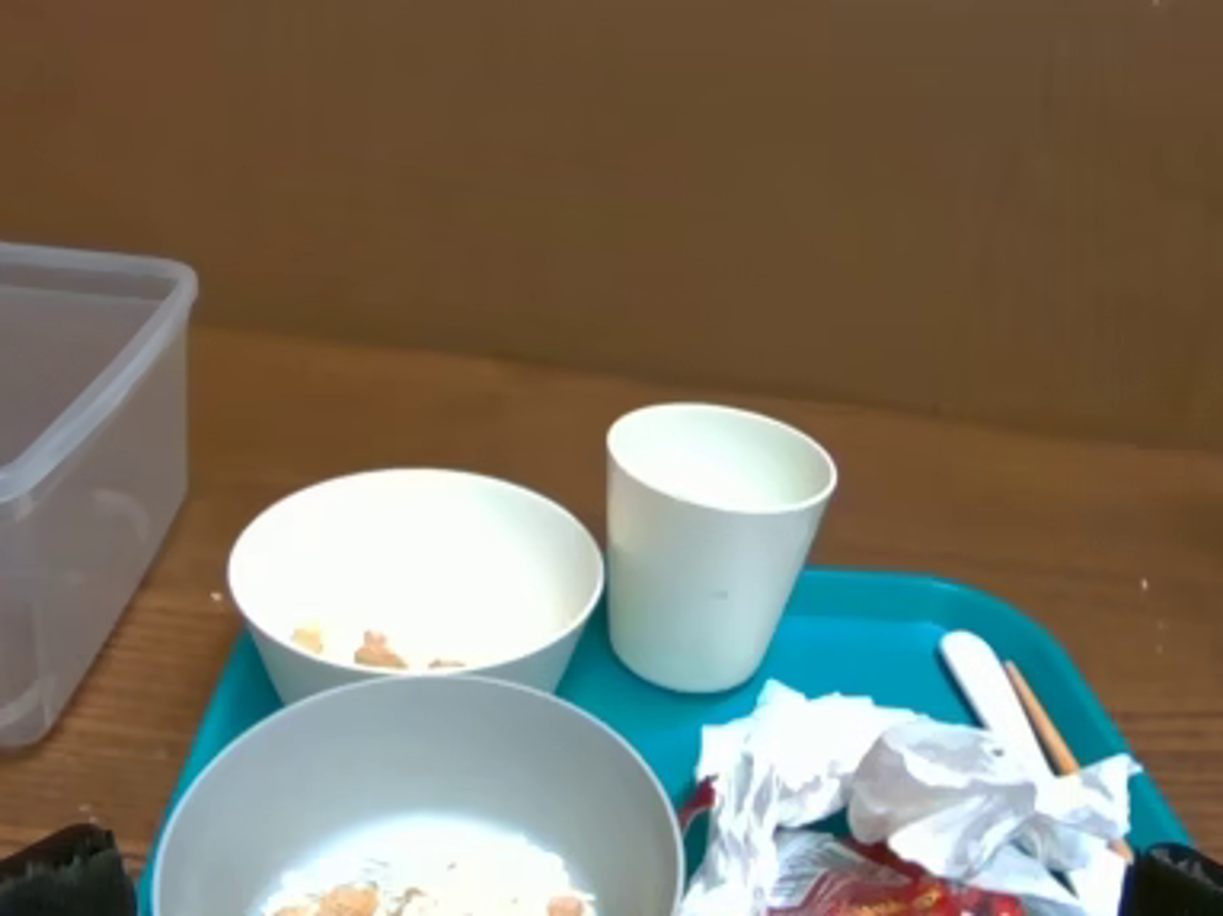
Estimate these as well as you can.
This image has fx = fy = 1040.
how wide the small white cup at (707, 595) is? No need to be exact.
About 7 cm, judging by the image.
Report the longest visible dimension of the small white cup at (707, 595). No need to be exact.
10 cm end to end.
